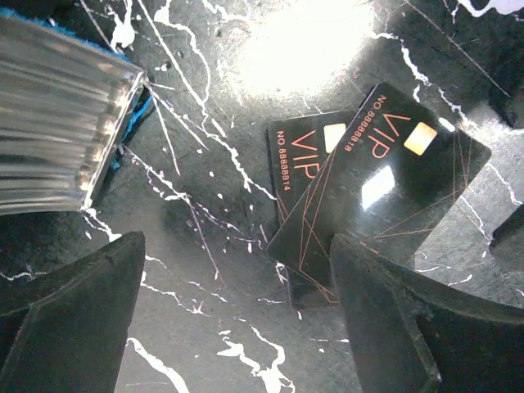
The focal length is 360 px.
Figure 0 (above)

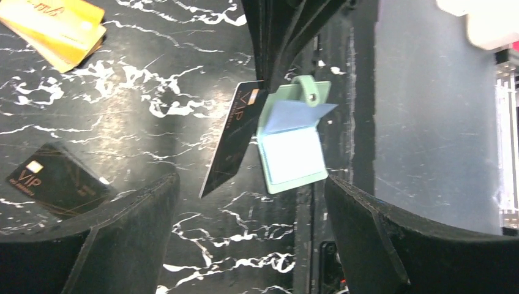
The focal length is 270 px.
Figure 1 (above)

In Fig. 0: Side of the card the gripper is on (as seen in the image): left
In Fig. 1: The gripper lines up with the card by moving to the left.
